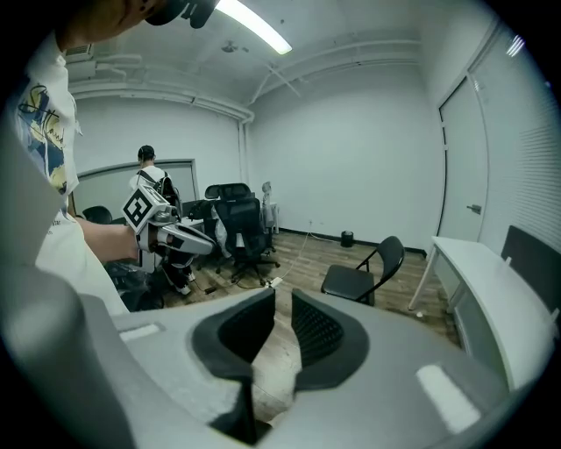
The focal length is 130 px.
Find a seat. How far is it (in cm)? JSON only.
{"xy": [240, 218], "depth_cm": 128.8}
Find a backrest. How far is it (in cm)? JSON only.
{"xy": [390, 250], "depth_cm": 72.5}
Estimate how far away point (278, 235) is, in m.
3.031
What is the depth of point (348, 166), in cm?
203.3
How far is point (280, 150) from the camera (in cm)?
264.7
